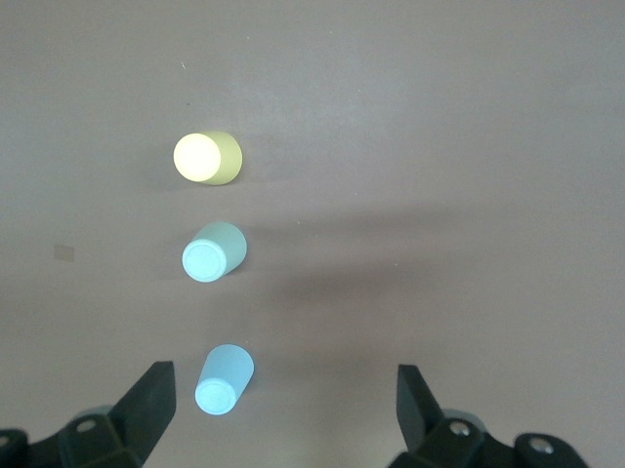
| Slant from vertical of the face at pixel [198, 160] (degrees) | 88° |
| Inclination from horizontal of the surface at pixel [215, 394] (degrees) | 1° |
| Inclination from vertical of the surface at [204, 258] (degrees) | 83° |
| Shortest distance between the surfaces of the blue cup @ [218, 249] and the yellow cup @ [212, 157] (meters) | 0.058 m |
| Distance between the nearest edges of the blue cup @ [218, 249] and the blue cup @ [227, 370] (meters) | 0.136 m |
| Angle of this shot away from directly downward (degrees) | 11° |
